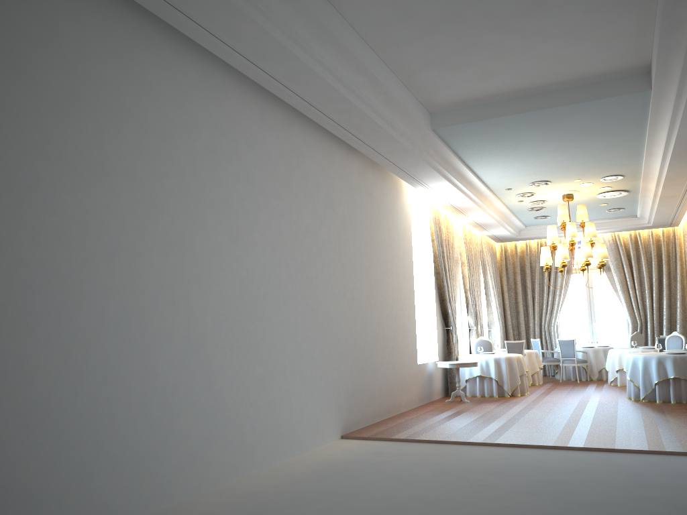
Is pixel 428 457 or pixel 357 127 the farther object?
pixel 357 127

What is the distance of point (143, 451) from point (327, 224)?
4.19m

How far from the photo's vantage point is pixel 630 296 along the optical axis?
54.9ft

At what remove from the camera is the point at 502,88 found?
7.96m

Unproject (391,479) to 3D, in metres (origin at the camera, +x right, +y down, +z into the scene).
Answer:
(0.46, 2.12, 5.69)

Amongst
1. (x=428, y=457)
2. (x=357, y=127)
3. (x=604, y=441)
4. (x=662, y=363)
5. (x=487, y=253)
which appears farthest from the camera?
(x=487, y=253)

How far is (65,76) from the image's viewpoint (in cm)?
438

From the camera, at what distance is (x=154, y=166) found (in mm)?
5158

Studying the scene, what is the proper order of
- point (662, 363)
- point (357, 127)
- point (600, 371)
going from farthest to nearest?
point (600, 371) > point (662, 363) > point (357, 127)

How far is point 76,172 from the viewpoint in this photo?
440 cm

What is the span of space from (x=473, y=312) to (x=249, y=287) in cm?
982

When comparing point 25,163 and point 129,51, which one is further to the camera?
point 129,51

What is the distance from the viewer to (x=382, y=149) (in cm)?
884

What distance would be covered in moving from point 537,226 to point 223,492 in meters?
13.8

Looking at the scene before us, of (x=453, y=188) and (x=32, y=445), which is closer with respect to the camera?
(x=32, y=445)

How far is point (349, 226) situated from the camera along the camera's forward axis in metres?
8.83

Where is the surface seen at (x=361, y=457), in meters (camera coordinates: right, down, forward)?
(0.20, 2.27, 6.73)

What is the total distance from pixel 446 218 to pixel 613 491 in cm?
895

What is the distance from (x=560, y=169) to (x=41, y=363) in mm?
9715

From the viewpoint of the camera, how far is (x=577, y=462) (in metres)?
6.17

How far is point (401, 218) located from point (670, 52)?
5.43 meters

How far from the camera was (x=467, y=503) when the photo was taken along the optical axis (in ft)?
15.8

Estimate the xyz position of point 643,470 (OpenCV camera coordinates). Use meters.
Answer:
(2.89, 2.05, 5.73)
